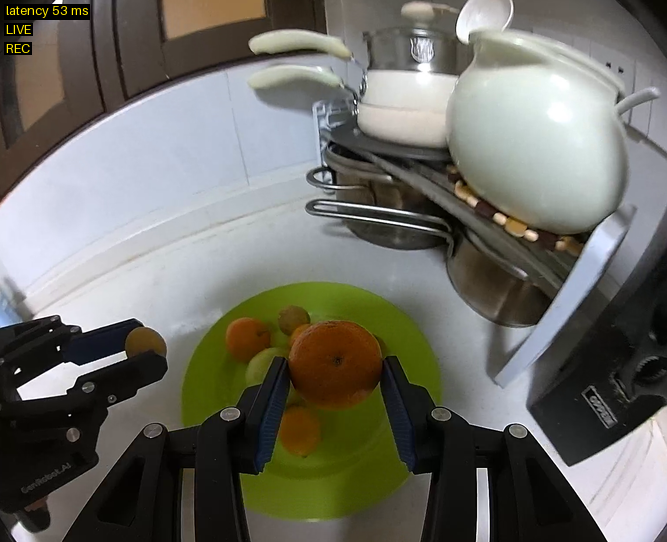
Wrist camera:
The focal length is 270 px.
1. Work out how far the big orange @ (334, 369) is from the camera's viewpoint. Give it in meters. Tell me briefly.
About 0.102 m from the camera.
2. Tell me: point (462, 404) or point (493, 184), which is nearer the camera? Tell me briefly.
Point (493, 184) is the nearer one.
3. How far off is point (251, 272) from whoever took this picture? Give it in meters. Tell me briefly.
0.332 m, roughly.
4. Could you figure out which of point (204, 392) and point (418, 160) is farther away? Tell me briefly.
That's point (418, 160).
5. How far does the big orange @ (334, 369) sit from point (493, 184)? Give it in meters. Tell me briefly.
It's about 0.151 m.
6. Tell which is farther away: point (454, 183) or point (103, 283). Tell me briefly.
Point (103, 283) sits farther back.
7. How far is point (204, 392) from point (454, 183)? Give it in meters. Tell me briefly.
Best guess: 0.280 m.
